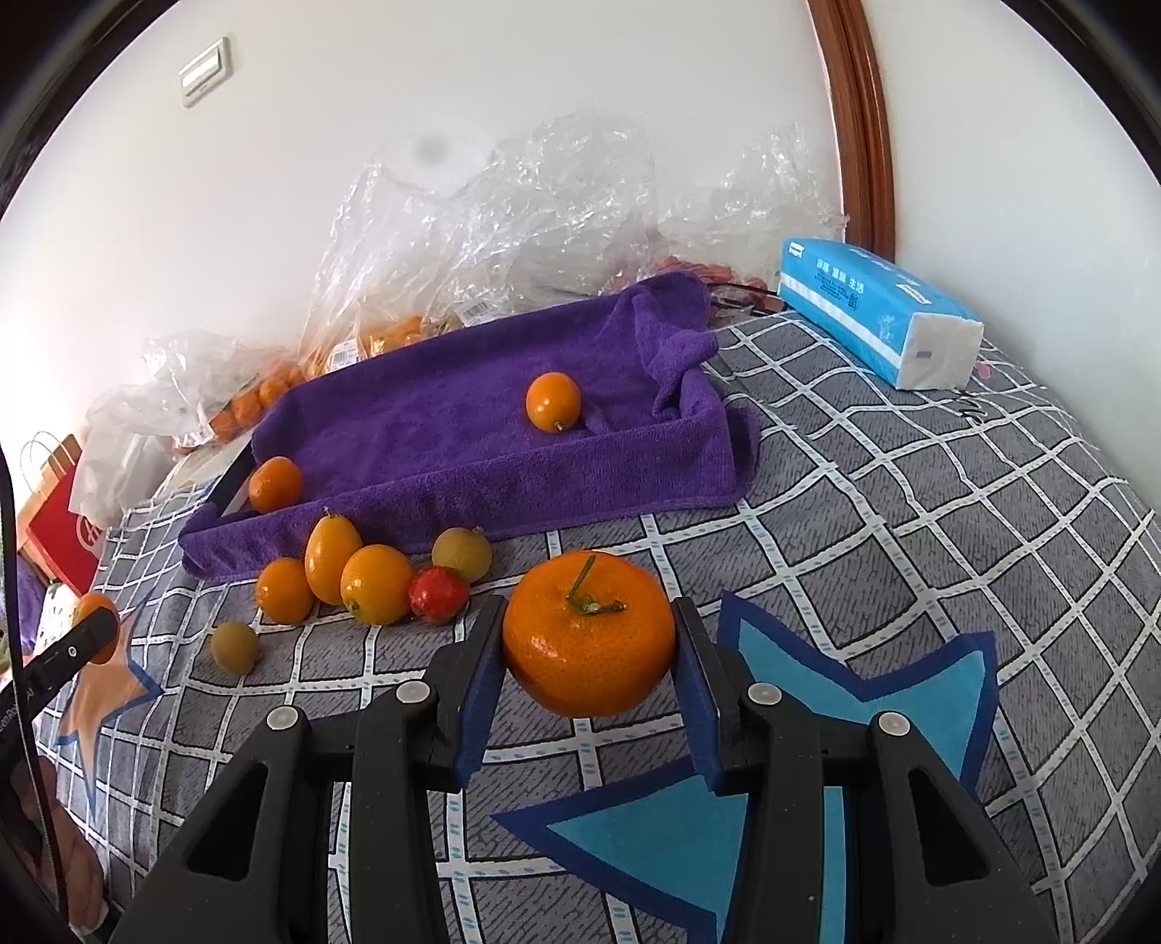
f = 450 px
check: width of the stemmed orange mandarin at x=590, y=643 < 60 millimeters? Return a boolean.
True
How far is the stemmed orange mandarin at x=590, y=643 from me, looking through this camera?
Roughly 9.3 centimeters from the viewpoint.
